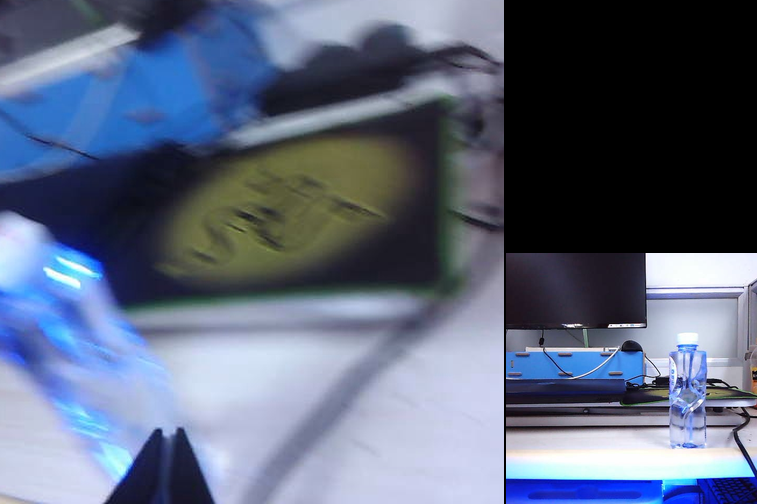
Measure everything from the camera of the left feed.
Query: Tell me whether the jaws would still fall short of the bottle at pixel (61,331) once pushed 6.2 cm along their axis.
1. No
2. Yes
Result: 2
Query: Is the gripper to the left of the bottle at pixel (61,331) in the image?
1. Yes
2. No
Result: 2
